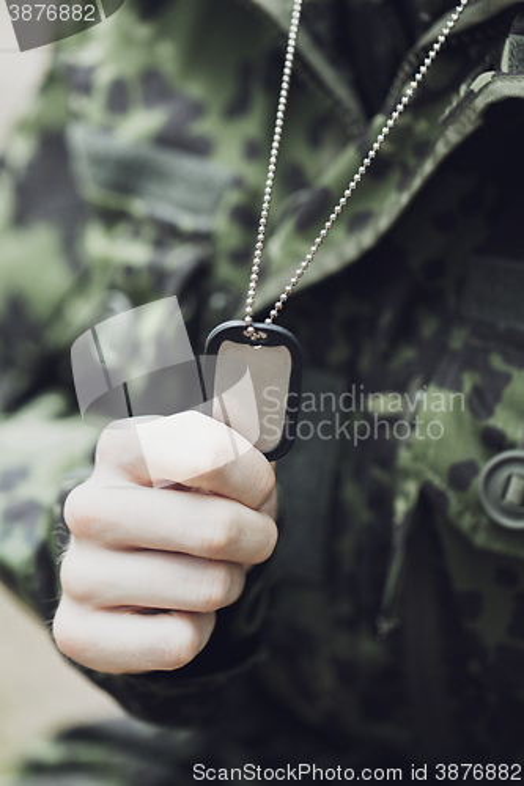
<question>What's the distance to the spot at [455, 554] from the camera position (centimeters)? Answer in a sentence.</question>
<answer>Judging by eye, the spot at [455, 554] is 37.5 cm from the camera.</answer>
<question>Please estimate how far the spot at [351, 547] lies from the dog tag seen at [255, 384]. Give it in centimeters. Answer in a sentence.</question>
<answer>The segment joining the spot at [351, 547] and the dog tag seen at [255, 384] has a length of 15.2 cm.</answer>
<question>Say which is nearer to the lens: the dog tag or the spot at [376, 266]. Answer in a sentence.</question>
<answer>Of the two, the dog tag and the spot at [376, 266], the one nearest the camera is the dog tag.</answer>
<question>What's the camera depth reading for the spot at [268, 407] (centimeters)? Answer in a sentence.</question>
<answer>The z-distance from the camera to the spot at [268, 407] is 29.0 cm.</answer>
